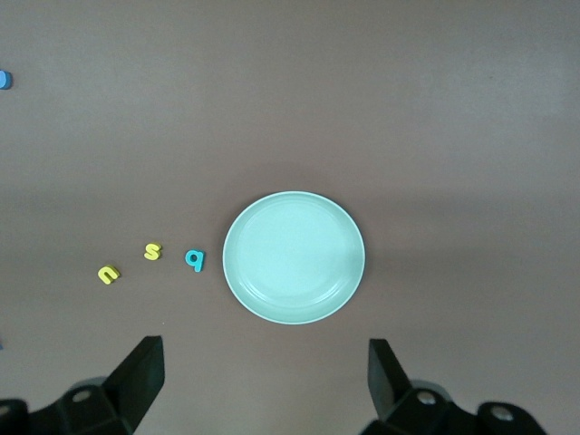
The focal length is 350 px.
### i need the depth for the green plate located at (x=294, y=257)
Measure in centimeters.
51.2 cm

### farther from camera: point (x=449, y=384) or point (x=543, y=13)?
point (x=449, y=384)

### How far is point (x=117, y=147) from where the picture was taken? Measure in centimeters.
47.1 cm

### what is distance of point (x=282, y=285) to the camera
Measure in centimeters.
52.2 cm

### Say the depth of point (x=548, y=51). Measure in centimeters.
45.0 cm

### Point (x=420, y=313) — depth? Measure in centimeters.
54.1 cm

